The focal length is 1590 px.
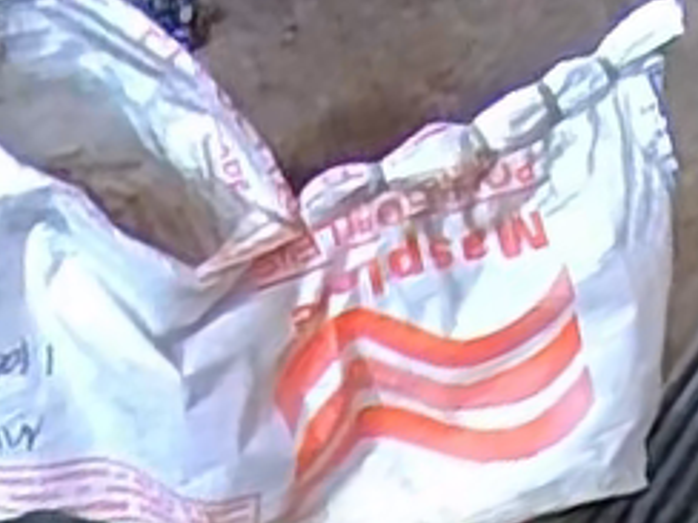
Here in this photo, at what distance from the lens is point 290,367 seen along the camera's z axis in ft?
2.686

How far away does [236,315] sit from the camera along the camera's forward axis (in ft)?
2.583

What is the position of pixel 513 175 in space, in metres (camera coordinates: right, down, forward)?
(0.086, -0.045, 0.829)

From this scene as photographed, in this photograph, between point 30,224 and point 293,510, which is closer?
point 30,224

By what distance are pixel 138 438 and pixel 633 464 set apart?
0.976 ft

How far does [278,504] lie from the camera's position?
0.813 m

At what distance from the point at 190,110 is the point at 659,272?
0.868 ft

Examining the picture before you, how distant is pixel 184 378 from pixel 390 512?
0.548ft

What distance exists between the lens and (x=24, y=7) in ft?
2.644

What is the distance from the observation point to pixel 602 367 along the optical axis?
853mm

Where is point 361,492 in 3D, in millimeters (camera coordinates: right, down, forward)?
(7, 125, 863)

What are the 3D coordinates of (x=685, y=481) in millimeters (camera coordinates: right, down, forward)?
(197, 129, 933)

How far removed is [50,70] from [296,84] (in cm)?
34.4

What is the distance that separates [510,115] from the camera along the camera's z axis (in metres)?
0.816

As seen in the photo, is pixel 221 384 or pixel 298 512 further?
pixel 298 512

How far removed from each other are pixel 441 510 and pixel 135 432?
0.598ft

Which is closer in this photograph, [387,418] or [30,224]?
[30,224]

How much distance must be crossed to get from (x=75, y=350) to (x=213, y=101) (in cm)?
14.2

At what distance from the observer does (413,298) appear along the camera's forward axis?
83.3 centimetres

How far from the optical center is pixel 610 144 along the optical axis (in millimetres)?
831

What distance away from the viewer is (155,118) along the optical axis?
2.663 feet
